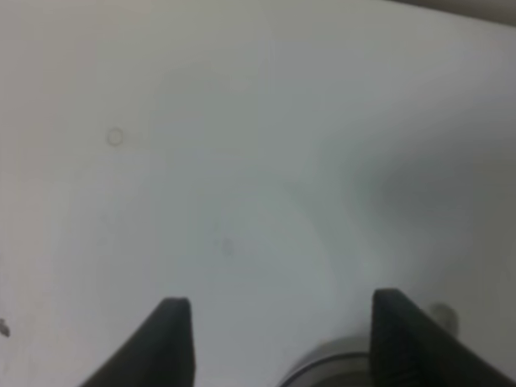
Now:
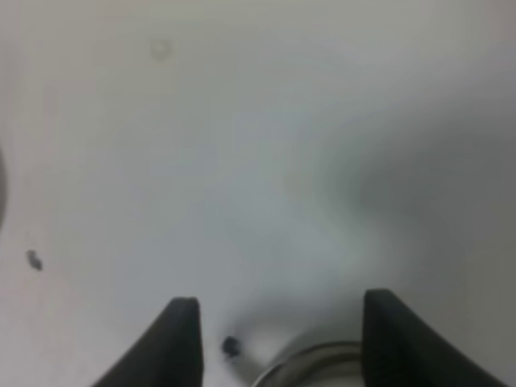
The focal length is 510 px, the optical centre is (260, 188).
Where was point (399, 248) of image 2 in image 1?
[311, 300]
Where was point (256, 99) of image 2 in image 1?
[191, 178]
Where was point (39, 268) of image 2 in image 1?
[8, 334]
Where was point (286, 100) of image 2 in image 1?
[215, 177]
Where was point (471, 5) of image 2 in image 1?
[358, 97]
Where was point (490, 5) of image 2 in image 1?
[372, 96]
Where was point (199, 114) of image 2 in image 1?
[144, 192]
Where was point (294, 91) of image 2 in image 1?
[221, 170]
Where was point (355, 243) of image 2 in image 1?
[275, 297]
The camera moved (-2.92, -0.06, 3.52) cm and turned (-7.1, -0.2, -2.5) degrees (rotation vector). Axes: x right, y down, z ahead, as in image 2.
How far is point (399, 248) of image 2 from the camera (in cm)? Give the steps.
Same point in image 1: (311, 300)
Lens distortion: small
With the camera's turn undone = (311, 300) rotated by (7.1, 0.2, 2.5) degrees = (308, 237)
Parallax in x = 308 − 399 = -91 px
Pixels from centre = 308 − 260 = 48 px
Depth = (focal length × move right − pixels from centre × move ahead) ÷ parallax = (510 × (-2.92) − 48 × 3.52) ÷ (-91) = (-1489.2 − 168.96) ÷ (-91) = -1658.16 ÷ (-91) = 18.2 cm
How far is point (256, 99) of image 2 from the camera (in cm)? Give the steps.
Same point in image 1: (191, 178)
Lens distortion: small
With the camera's turn undone = (191, 178) rotated by (7.1, 0.2, 2.5) degrees = (194, 111)
Parallax in x = 194 − 256 = -62 px
Pixels from centre = 194 − 260 = -66 px
Depth = (focal length × move right − pixels from centre × move ahead) ÷ parallax = (510 × (-2.92) − (-66) × 3.52) ÷ (-62) = (-1489.2 − (-232.32)) ÷ (-62) = -1256.88 ÷ (-62) = 20.3 cm
